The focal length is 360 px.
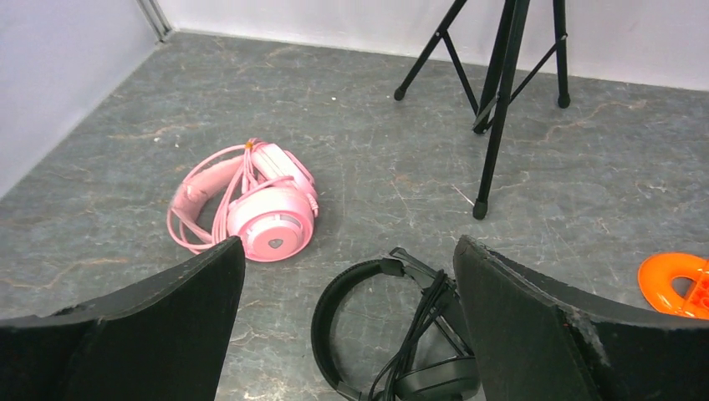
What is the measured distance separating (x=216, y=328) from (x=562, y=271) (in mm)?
440

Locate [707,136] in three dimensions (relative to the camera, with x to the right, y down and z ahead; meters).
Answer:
(0.525, -0.096, 0.531)

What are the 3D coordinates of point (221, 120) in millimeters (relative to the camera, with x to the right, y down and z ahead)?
(-237, -147, 652)

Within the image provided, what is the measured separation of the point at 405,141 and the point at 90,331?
21.57 inches

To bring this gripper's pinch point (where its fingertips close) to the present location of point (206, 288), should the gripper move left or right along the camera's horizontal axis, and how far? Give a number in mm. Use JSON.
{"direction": "left", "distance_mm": 42}

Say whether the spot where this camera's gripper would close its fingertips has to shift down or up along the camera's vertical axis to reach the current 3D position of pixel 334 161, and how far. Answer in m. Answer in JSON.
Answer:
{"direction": "up", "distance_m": 0.080}

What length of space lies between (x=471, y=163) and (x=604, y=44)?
32.0cm

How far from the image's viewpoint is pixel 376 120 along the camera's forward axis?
2.015 feet

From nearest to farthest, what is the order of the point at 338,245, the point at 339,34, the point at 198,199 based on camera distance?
the point at 338,245
the point at 198,199
the point at 339,34

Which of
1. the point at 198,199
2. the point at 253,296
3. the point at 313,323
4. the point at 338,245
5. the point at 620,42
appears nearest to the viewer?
the point at 313,323

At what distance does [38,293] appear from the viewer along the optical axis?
489 mm

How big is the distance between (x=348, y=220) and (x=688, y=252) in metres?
0.421

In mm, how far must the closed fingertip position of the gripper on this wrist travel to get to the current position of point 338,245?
341

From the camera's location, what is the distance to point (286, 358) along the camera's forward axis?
410 millimetres

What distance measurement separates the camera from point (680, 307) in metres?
0.389

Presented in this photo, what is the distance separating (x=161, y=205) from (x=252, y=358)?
28.7 centimetres

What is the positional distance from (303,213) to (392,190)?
0.156 meters

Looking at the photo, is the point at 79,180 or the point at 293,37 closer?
the point at 79,180

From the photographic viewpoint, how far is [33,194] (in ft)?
1.951

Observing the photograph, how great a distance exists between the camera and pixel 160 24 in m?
0.872

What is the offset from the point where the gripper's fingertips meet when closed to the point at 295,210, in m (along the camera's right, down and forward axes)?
(-0.065, -0.007, 0.272)

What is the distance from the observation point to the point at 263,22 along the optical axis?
789 mm

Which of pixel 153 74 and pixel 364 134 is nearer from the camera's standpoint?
pixel 364 134

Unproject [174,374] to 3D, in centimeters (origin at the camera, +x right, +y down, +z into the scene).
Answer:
(-4.4, 4.3, 8.9)

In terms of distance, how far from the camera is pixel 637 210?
1.551 feet

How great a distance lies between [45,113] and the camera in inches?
27.55

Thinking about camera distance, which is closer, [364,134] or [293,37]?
[364,134]
